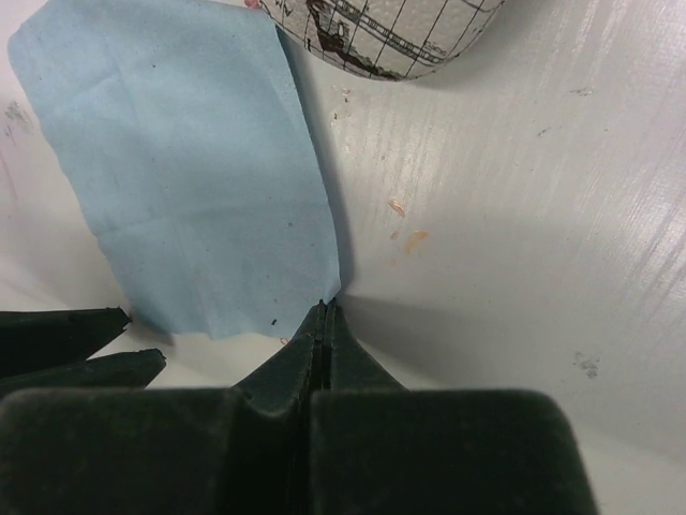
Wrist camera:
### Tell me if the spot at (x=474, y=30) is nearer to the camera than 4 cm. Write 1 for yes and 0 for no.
0

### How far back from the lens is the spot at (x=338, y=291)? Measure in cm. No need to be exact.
15

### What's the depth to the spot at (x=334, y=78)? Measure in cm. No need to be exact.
12

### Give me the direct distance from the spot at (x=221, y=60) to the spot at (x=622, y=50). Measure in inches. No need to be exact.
4

